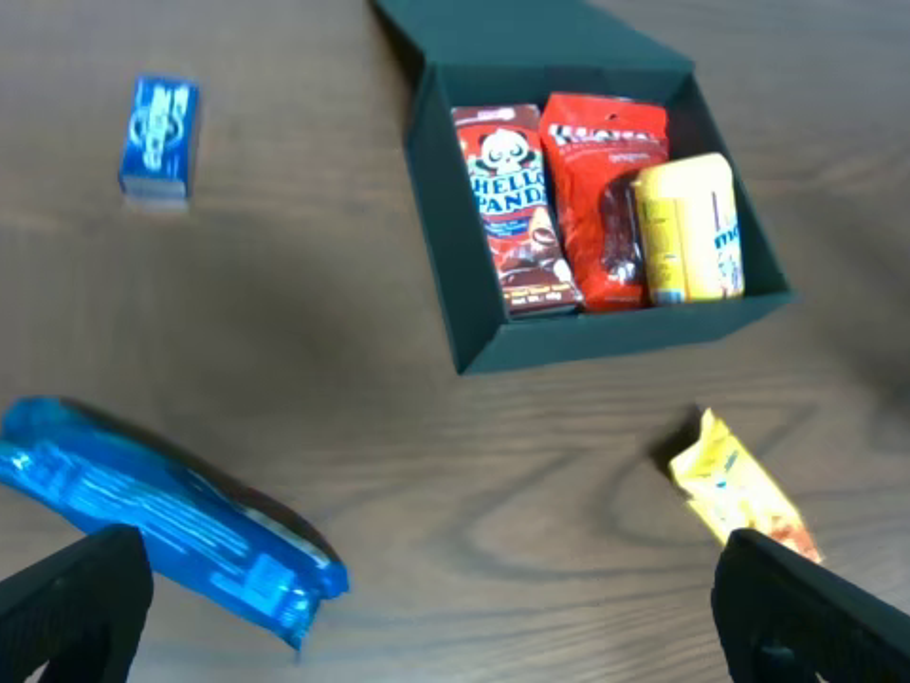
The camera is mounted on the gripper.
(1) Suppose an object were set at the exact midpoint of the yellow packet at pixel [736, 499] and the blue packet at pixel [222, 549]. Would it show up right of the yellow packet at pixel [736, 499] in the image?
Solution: No
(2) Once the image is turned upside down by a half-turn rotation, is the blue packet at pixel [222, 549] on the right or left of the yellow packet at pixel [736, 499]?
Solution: Right
